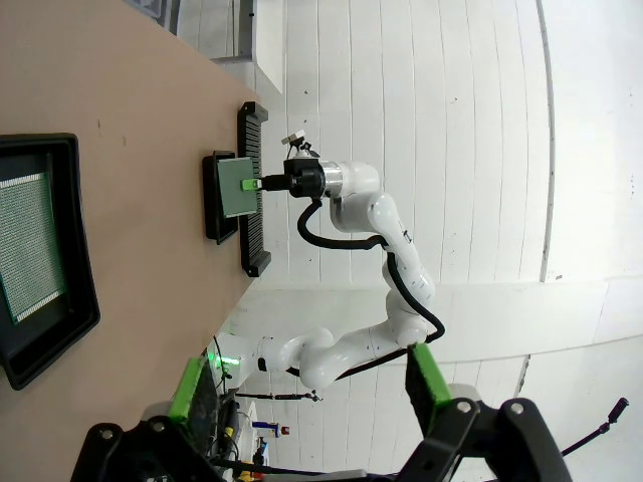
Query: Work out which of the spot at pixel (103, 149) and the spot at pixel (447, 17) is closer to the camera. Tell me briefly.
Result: Looks like the spot at pixel (103, 149).
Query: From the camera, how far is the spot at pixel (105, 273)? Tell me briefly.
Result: Roughly 0.37 m.
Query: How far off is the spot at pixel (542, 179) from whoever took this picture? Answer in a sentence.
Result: The camera is 1.95 m from the spot at pixel (542, 179).
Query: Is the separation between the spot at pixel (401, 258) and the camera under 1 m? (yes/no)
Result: yes
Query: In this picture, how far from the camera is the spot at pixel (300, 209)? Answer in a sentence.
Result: It's about 2.12 m away.
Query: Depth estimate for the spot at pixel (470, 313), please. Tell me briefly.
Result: Roughly 2.16 m.
